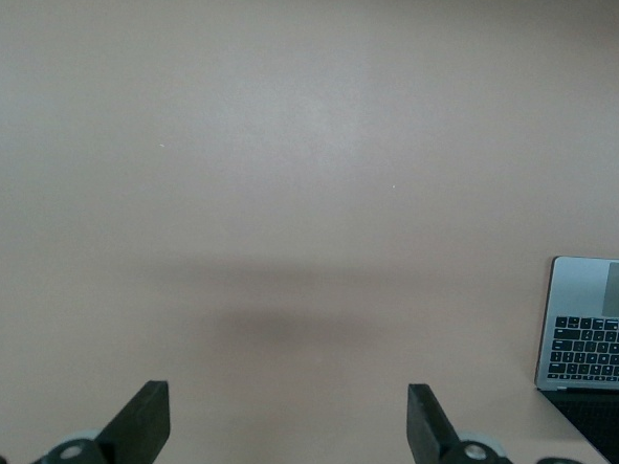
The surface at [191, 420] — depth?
That's 61.6 cm.
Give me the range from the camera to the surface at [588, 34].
Roughly 56.0 cm.
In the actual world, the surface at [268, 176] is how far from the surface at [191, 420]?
About 39.0 cm, straight-line.
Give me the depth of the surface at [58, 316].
It's roughly 59.5 cm from the lens.
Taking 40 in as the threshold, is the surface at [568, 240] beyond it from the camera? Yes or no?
no
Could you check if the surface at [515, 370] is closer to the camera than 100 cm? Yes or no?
yes
